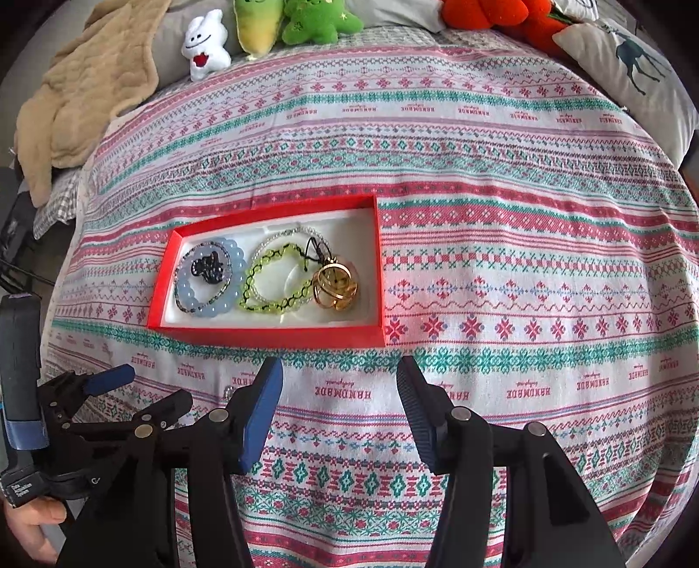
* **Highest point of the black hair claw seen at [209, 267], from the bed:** 4.0 centimetres
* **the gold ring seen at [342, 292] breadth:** 3.1 centimetres
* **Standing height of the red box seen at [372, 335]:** 4.4 centimetres
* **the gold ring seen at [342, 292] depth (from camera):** 16.5 centimetres
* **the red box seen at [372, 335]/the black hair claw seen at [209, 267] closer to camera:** The red box
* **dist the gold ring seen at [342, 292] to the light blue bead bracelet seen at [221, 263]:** 10.2 centimetres
